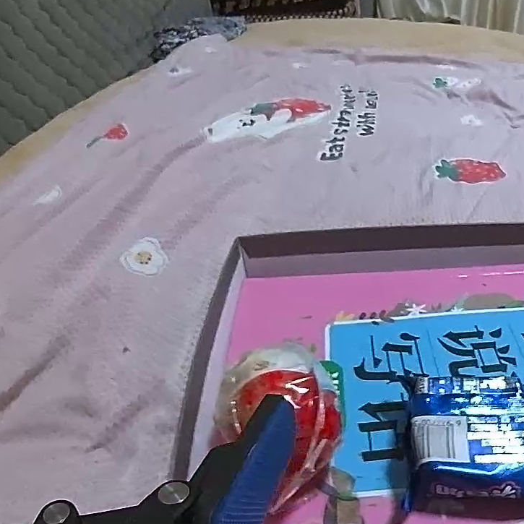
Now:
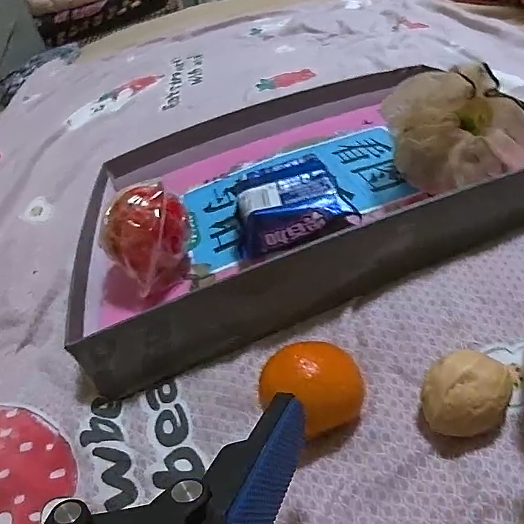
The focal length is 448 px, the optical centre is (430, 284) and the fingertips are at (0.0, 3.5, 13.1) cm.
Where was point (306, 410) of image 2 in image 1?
out of view
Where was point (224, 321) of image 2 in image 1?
out of view
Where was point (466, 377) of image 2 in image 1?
out of view
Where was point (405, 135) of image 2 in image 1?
out of view
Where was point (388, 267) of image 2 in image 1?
out of view
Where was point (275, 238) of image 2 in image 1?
[448, 491]
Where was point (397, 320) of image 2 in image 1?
out of view
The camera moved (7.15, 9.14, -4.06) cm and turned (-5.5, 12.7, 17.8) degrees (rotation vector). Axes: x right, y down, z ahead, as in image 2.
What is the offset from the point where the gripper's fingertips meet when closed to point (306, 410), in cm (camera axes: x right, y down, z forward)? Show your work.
Match in image 1: out of view, so can't triangulate
Depth ≈ 14.4 cm
Right of the camera ≈ -4.2 cm
Down from the camera ≈ 4.3 cm
From the fingertips = (right, down, depth) - fingertips = (-4.2, 4.3, 14.4) - (0.0, 3.5, 13.1) = (-4.2, 0.8, 1.3) cm
Between the fingers? maybe
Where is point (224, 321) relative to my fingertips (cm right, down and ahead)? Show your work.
Match in image 1: out of view, so can't triangulate
Depth ≈ 17.3 cm
Right of the camera ≈ -8.7 cm
Down from the camera ≈ 1.6 cm
From the fingertips = (right, down, depth) - fingertips = (-8.7, 1.6, 17.3) - (0.0, 3.5, 13.1) = (-8.7, -1.9, 4.2) cm
Between the fingers? no
